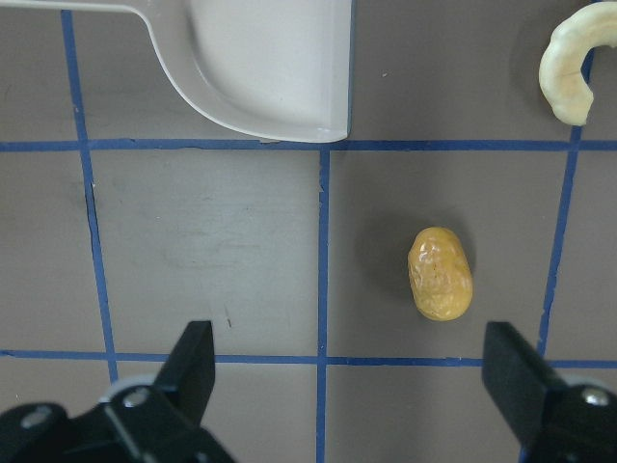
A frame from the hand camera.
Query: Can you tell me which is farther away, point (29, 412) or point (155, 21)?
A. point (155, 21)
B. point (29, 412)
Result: A. point (155, 21)
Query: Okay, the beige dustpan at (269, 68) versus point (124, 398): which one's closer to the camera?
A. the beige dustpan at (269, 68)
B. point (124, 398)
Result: B. point (124, 398)
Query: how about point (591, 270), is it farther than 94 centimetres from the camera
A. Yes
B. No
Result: B. No
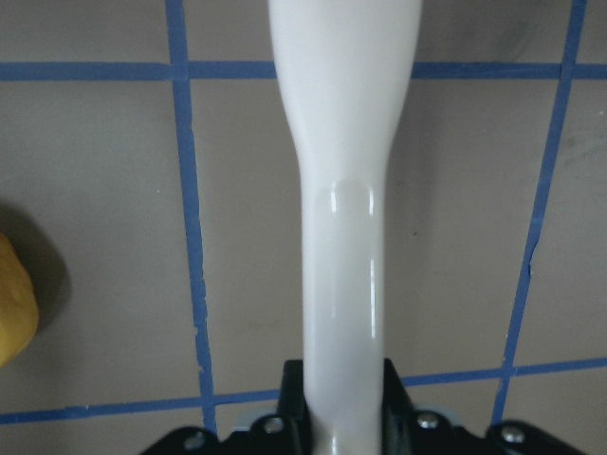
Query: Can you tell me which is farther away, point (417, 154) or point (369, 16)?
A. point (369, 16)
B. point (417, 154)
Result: B. point (417, 154)
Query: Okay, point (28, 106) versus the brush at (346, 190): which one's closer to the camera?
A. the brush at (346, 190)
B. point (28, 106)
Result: A. the brush at (346, 190)
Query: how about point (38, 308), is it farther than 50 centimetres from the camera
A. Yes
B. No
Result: B. No
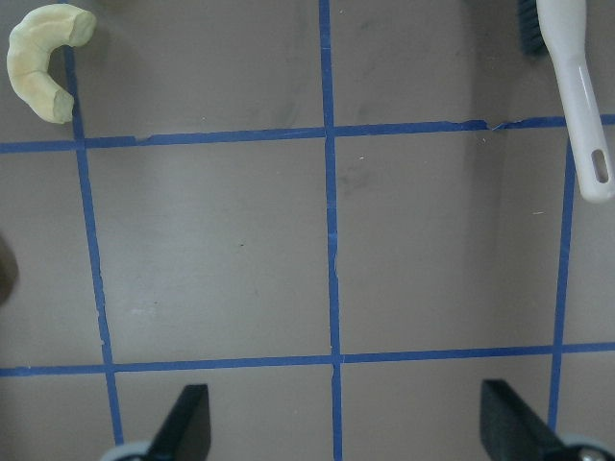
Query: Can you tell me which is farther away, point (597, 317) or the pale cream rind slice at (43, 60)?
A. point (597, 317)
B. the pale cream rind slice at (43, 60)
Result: A. point (597, 317)
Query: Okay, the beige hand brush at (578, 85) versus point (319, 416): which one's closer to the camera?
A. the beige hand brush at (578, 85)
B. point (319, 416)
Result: A. the beige hand brush at (578, 85)
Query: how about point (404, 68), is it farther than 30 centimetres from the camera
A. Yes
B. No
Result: A. Yes
